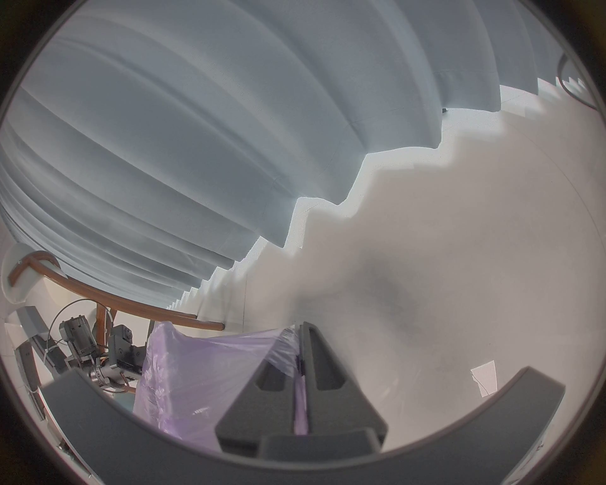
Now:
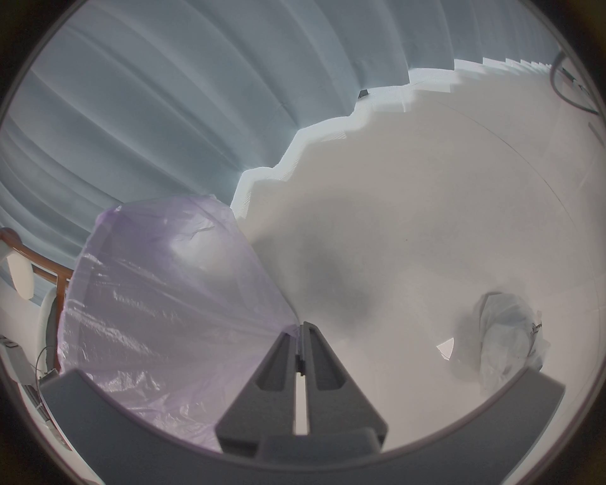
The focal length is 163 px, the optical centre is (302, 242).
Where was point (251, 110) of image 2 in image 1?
[316, 135]
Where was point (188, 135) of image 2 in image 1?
[233, 160]
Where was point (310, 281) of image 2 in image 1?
[377, 365]
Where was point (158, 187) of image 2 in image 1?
[201, 213]
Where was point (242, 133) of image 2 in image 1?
[303, 163]
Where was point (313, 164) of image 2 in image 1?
[391, 212]
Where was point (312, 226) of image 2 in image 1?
[387, 303]
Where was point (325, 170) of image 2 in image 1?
[408, 226]
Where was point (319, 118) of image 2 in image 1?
[396, 143]
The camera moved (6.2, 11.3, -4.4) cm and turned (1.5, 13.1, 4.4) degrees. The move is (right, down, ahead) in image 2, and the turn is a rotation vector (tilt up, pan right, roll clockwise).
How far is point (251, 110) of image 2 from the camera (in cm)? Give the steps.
Match in image 1: (316, 135)
Lens distortion: too large to triangulate
Depth ≈ 27.9 cm
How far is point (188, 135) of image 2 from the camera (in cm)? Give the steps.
Match in image 1: (233, 160)
Lens distortion: too large to triangulate
Depth ≈ 30.0 cm
